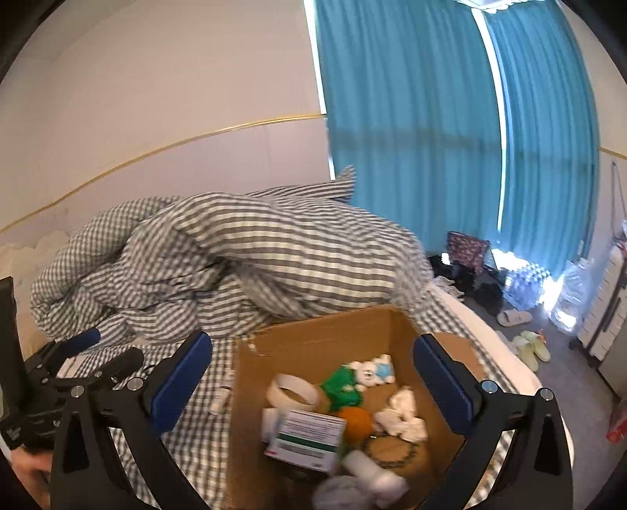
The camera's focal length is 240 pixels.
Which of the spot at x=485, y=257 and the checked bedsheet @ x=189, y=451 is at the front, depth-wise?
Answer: the checked bedsheet @ x=189, y=451
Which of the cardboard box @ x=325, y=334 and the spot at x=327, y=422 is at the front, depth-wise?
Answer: the spot at x=327, y=422
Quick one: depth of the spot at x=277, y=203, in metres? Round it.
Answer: around 0.47 m
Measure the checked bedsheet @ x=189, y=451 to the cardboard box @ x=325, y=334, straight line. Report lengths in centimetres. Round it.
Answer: around 33 cm
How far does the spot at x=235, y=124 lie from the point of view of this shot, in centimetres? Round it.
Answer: around 113 cm
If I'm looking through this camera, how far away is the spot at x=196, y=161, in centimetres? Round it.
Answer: around 117 cm
